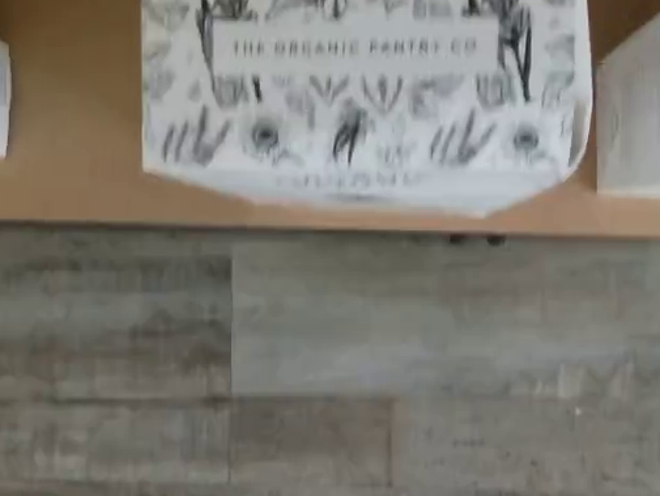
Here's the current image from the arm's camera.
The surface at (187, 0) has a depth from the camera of twenty-two centimetres.
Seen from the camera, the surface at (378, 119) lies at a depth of twenty-one centimetres.
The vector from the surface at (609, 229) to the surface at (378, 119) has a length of twenty-two centimetres.
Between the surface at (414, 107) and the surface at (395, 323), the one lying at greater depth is the surface at (395, 323).
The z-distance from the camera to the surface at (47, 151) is forty-one centimetres.
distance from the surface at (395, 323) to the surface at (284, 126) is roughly twenty-seven centimetres
